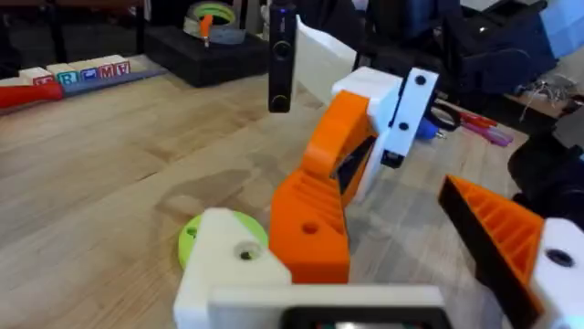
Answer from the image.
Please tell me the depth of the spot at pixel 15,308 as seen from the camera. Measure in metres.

Approx. 0.256 m.

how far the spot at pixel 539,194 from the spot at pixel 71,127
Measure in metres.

Approx. 0.565 m.

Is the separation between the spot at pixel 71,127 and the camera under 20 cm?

No.

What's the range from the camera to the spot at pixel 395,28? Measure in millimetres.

Approx. 263 mm.

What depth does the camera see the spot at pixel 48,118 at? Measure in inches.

Approx. 17.9 in.

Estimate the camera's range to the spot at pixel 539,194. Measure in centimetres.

Approx. 33.4 cm.

